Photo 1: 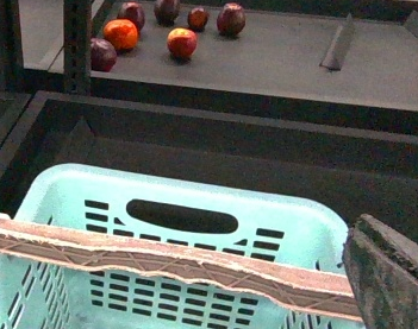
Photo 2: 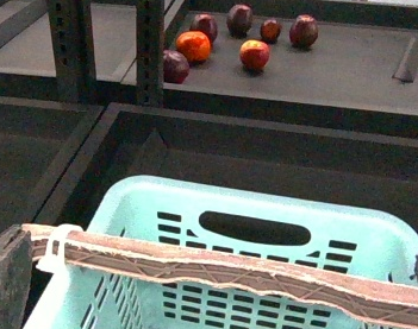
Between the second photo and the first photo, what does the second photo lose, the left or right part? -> Right
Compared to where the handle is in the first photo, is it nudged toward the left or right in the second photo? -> Right
